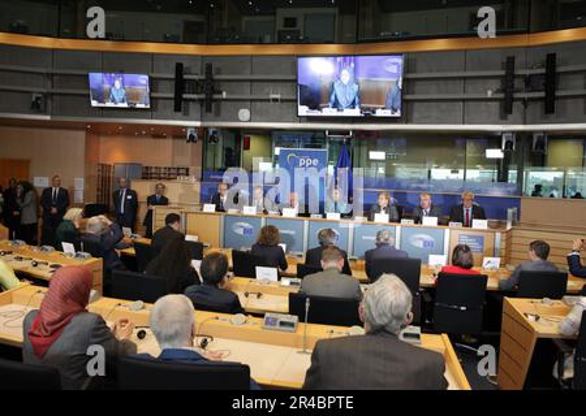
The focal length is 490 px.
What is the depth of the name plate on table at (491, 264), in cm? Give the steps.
Opposite edges: (482, 263), (500, 263)
Actual span across the view ≈ 23.3 cm
Span in pixels = 500 - 482 = 18 px
Depth = focal length · actual span / span in pixels = 490 · 23.3 / 18 = 634.3 cm
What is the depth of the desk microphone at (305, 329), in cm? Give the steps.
Opposite edges: (309, 298), (301, 353)
Actual span across the view ≈ 35.8 cm
Span in pixels = √((309 - 301)² + (353 - 298)²) = 56 px
Depth = focal length · actual span / span in pixels = 490 · 35.8 / 56 = 313.2 cm
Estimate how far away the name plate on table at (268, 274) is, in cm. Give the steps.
Opposite edges: (255, 274), (278, 274)
Actual span across the view ≈ 23.8 cm
Span in pixels = 278 - 255 = 23 px
Depth = focal length · actual span / span in pixels = 490 · 23.8 / 23 = 507.0 cm
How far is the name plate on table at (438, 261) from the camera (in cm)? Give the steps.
Opposite edges: (427, 260), (446, 260)
Actual span across the view ≈ 25.4 cm
Span in pixels = 446 - 427 = 19 px
Depth = focal length · actual span / span in pixels = 490 · 25.4 / 19 = 655.1 cm
